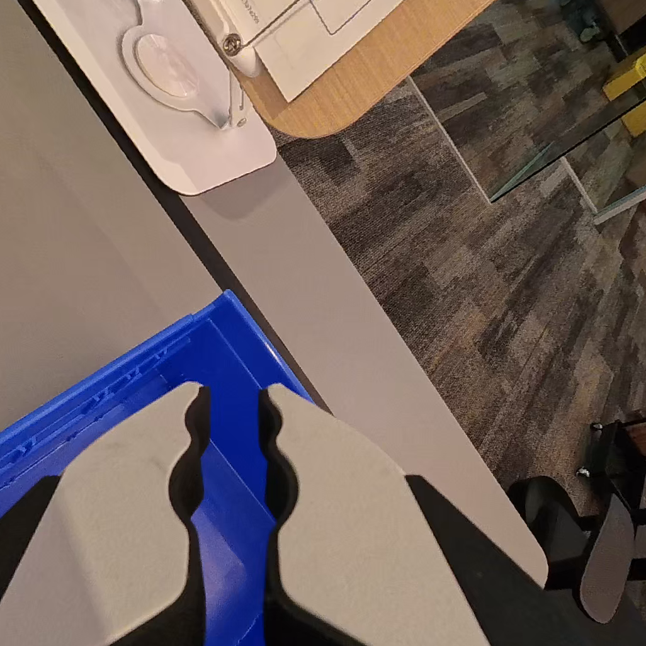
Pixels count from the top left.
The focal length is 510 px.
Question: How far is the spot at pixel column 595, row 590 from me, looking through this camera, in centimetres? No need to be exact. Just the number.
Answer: 82

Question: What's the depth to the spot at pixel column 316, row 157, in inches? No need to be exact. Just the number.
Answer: 77

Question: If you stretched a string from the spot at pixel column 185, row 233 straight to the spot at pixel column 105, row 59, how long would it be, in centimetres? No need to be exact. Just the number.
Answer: 16

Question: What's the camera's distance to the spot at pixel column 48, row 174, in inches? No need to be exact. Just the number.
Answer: 15

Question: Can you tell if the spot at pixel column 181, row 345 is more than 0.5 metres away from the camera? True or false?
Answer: false

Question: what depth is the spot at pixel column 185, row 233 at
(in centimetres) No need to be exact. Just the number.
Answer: 44

